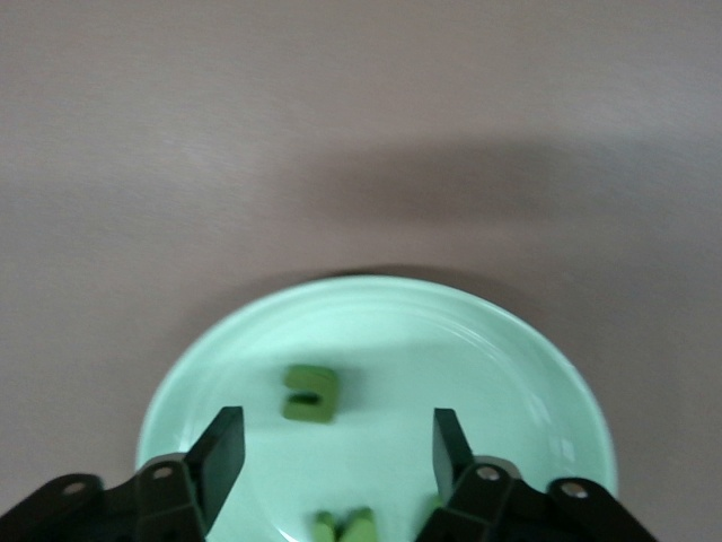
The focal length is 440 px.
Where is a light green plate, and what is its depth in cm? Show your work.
Location: (412, 347)
Edges: (149, 408), (598, 408)
Apparent span = 598 - 149 = 449 px
Actual span: about 17.9 cm
Depth = focal length * actual span / apparent span = 440 * 17.9 / 449 = 17.5 cm
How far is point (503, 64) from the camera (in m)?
0.169
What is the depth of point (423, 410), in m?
0.198
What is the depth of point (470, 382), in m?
0.194
